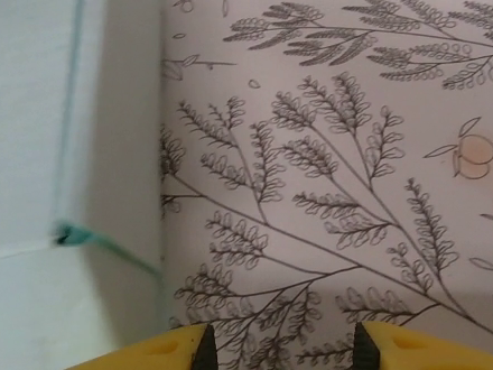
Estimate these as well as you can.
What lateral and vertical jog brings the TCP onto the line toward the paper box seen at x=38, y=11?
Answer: 0.061 metres left, 0.063 metres up
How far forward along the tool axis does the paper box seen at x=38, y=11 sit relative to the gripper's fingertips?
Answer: 0.045 metres
